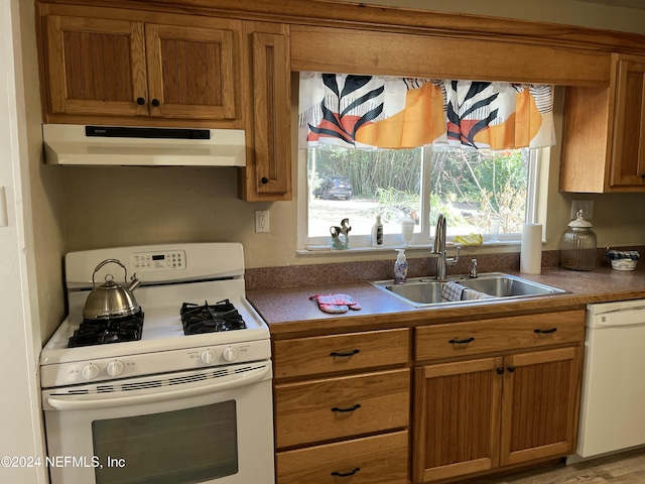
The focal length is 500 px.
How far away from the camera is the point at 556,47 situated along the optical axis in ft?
8.08

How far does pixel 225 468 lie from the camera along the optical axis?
6.03 feet

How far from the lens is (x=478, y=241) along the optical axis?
278cm

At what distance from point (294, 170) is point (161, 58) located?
31.7 inches

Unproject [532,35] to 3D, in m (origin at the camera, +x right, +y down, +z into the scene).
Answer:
(1.00, -0.98, 2.40)

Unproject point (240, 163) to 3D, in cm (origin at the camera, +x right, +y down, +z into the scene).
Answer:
(-33, -31, 202)

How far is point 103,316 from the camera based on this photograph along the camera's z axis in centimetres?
184

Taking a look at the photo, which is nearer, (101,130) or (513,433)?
(101,130)

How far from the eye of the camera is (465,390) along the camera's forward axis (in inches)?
85.5

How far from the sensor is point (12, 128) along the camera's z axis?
1.46 meters

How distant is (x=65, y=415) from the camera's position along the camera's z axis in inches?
63.6

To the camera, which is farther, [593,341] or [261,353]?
[593,341]

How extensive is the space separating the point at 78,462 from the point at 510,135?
248cm

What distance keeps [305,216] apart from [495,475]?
5.07ft

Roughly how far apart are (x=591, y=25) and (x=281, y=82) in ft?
6.27

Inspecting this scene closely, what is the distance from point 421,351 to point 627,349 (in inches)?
42.2

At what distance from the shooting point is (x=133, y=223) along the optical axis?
2268 millimetres

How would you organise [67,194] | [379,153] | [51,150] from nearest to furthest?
[51,150], [67,194], [379,153]

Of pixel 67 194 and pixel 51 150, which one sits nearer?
pixel 51 150

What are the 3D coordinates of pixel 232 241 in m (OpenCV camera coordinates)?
(-0.43, 0.00, 2.41)

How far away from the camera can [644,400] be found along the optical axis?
2457mm

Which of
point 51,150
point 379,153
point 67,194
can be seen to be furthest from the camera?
point 379,153

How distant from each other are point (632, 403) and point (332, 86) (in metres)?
2.11
